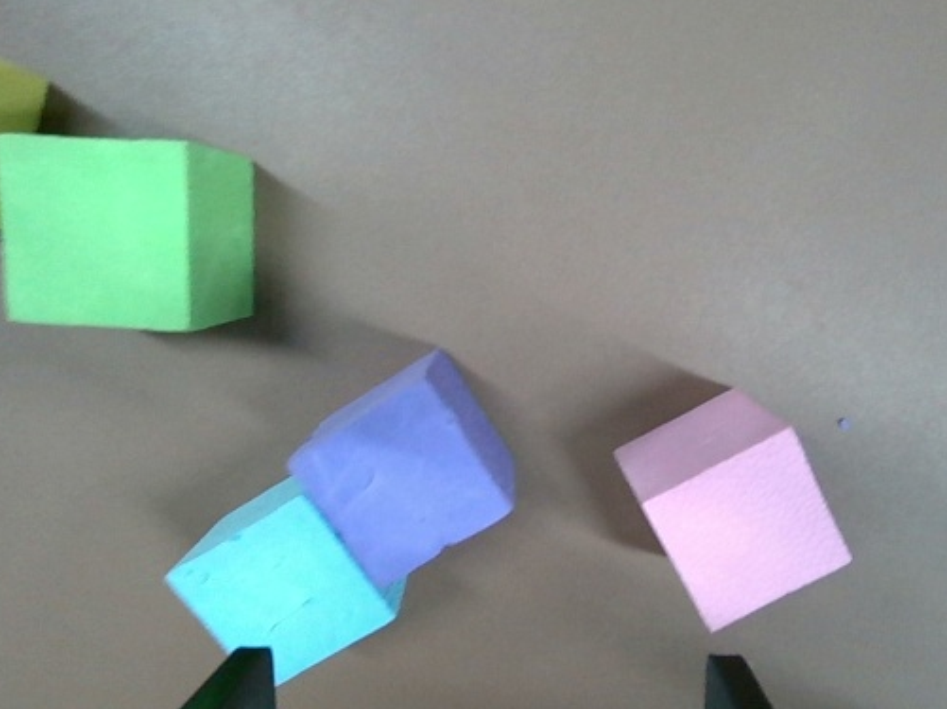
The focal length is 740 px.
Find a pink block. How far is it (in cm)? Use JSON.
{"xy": [734, 503], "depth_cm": 26.0}
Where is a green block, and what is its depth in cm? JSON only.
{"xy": [125, 235], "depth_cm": 23.3}
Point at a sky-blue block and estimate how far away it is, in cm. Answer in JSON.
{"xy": [275, 585], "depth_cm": 26.7}
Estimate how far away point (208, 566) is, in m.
0.27
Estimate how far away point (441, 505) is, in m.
0.26
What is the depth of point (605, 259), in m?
0.30
